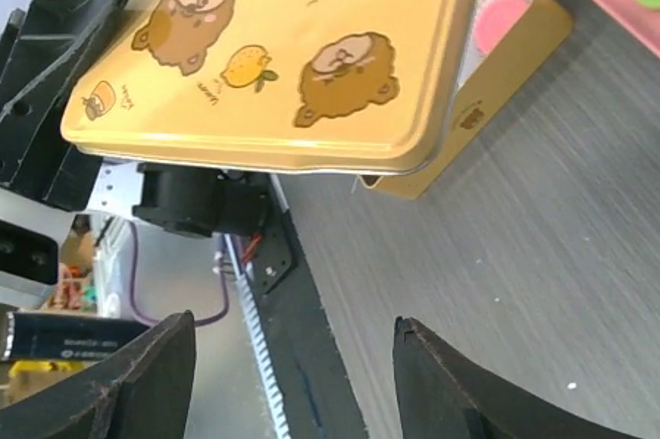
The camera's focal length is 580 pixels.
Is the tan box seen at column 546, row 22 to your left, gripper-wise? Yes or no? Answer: No
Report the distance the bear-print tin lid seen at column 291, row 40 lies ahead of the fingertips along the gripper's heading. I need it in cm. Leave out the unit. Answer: 11.3
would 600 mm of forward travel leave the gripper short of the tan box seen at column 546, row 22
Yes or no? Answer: No
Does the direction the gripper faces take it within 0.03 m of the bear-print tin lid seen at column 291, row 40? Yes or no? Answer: Yes
